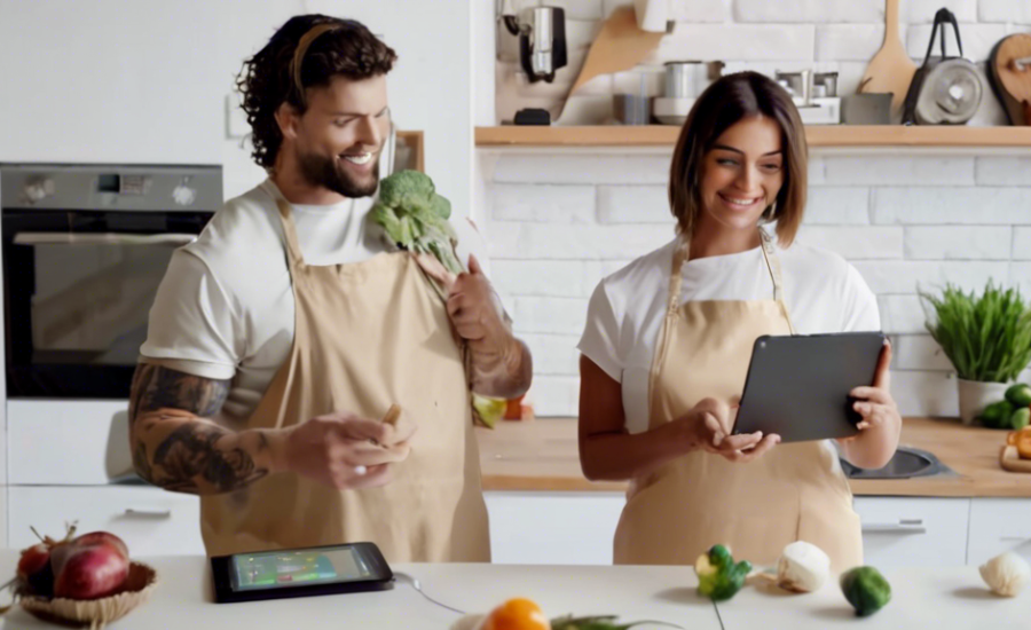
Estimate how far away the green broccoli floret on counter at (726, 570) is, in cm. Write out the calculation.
Edge pixels: (730, 551), (699, 595)
Real size ≈ 6.5 cm
Size in the image = √((730 - 699)² + (595 - 551)²) = 54 px
Focal length ≈ 1120 px
Depth = focal length · real size / size in the image = 1120 · 6.5 / 54 = 134.8 cm
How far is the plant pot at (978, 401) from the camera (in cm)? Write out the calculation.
Edge pixels: (956, 384), (1010, 384)
Real size ≈ 14.1 cm
Size in the image = 1010 - 956 = 54 px
Depth = focal length · real size / size in the image = 1120 · 14.1 / 54 = 292.4 cm
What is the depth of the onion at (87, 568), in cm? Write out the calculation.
Edge pixels: (54, 571), (129, 571)
Real size ≈ 8.4 cm
Size in the image = 129 - 54 = 75 px
Depth = focal length · real size / size in the image = 1120 · 8.4 / 75 = 125.4 cm
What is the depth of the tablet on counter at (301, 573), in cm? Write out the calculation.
Edge pixels: (211, 579), (389, 565)
Real size ≈ 22.3 cm
Size in the image = √((389 - 211)² + (579 - 565)²) = 179 px
Depth = focal length · real size / size in the image = 1120 · 22.3 / 179 = 139.5 cm
